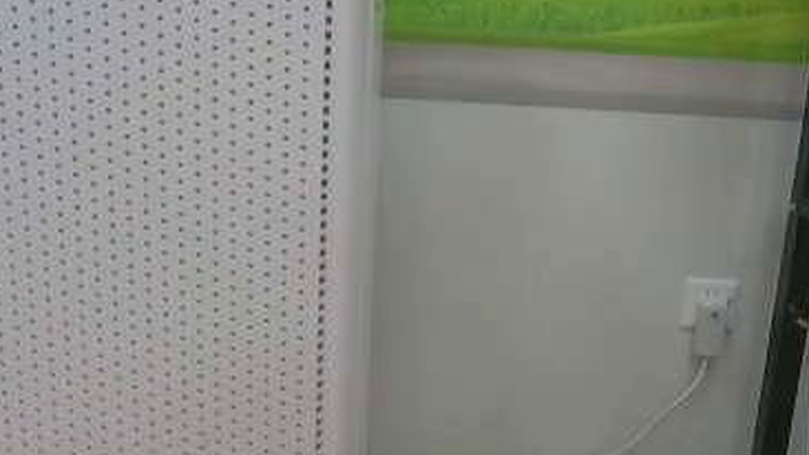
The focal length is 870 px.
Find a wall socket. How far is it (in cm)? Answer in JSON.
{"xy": [710, 299], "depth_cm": 140.2}
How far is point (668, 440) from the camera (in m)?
1.481
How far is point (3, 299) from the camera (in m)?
0.879
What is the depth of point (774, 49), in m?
1.315
